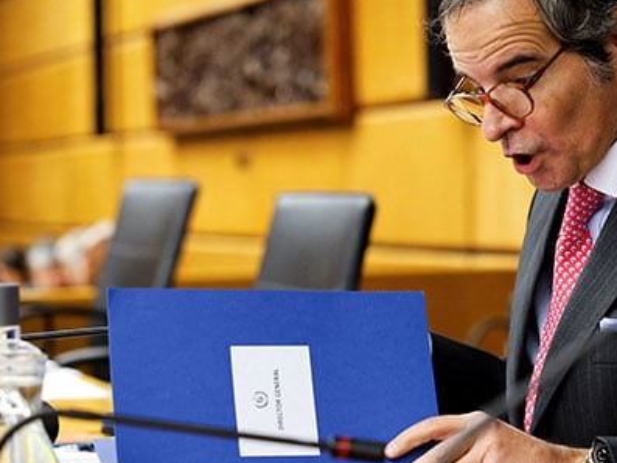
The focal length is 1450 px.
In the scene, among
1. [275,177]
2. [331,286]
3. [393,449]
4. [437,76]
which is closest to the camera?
[393,449]

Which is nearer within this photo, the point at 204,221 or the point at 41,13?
the point at 204,221

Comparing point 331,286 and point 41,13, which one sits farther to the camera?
point 41,13

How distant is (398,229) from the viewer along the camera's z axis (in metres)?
5.59

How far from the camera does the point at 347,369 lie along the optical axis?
153cm

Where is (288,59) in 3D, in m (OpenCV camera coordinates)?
(-0.09, -0.73, 6.19)

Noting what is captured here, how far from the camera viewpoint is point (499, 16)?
5.71ft

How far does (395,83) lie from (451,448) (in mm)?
4364

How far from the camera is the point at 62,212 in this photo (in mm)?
9436

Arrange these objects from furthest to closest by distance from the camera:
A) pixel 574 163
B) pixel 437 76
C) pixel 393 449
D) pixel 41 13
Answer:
pixel 41 13
pixel 437 76
pixel 574 163
pixel 393 449

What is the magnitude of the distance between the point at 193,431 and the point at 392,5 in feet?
14.5

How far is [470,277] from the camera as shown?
4920mm

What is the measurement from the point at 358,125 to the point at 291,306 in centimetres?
431

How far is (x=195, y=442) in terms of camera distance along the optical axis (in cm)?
144

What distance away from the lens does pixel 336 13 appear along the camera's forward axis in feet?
19.1

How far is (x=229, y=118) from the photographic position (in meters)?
6.76

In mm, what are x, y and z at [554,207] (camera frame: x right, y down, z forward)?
(355, -35, 2086)

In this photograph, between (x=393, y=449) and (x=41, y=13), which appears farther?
(x=41, y=13)

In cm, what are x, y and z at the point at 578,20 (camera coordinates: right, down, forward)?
(33, -25, 174)

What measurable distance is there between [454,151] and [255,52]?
5.37ft

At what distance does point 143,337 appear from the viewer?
58.5 inches

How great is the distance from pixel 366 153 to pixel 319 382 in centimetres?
427

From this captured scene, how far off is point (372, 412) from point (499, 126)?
44cm
